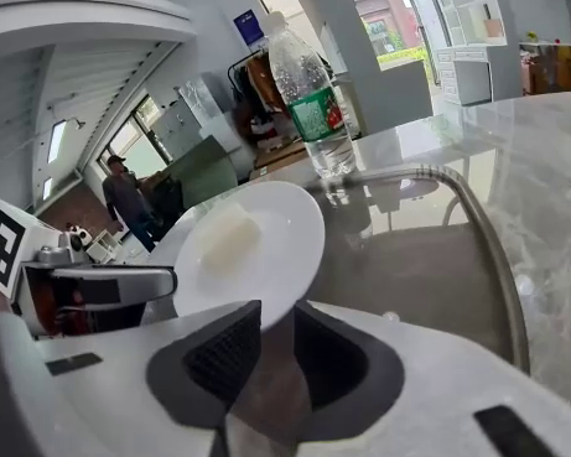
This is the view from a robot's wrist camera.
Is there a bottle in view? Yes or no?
Yes.
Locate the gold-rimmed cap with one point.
No gold-rimmed cap in this image.
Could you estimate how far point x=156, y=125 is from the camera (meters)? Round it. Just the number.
2.4
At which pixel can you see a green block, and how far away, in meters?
Green block not visible.
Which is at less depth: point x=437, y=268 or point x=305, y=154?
point x=437, y=268
